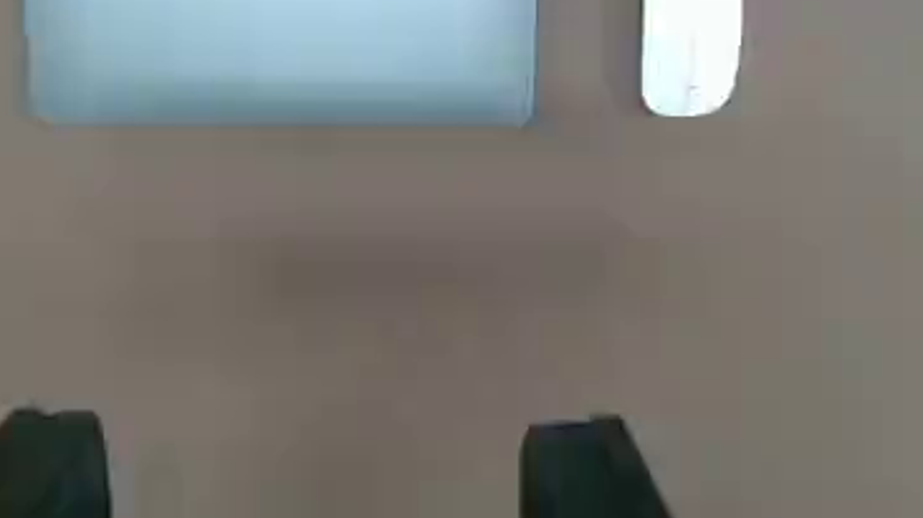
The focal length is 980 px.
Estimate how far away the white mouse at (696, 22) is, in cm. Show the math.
Physical span ≈ 6.0 cm
Opposite edges: (644, 21), (743, 24)
Span in pixels = √((743 - 644)² + (24 - 21)²) = 99 px
Depth = focal length · physical span / span in pixels = 980 · 6.0 / 99 = 59.4 cm
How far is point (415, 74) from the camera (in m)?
0.59
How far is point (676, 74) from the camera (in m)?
0.59
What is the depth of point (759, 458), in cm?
65.9
